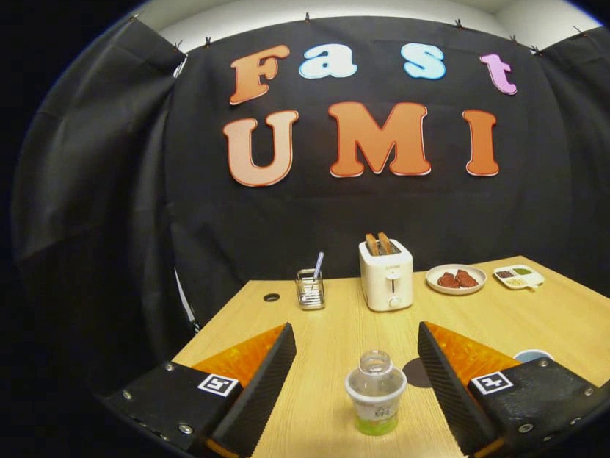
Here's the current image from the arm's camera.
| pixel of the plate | <456, 279> |
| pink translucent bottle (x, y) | Not in this picture |
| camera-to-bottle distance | 172 mm |
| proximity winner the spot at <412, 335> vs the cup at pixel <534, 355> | The cup at pixel <534, 355> |
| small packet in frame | No |
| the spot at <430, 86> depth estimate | 658 mm |
